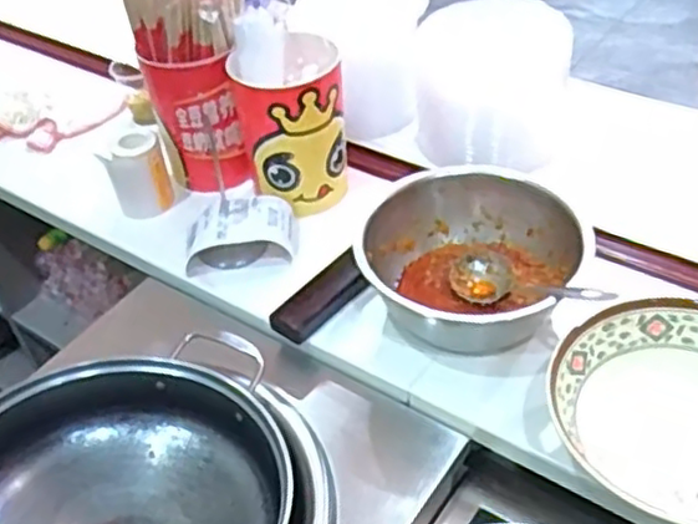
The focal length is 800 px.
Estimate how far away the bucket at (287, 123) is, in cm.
87.9
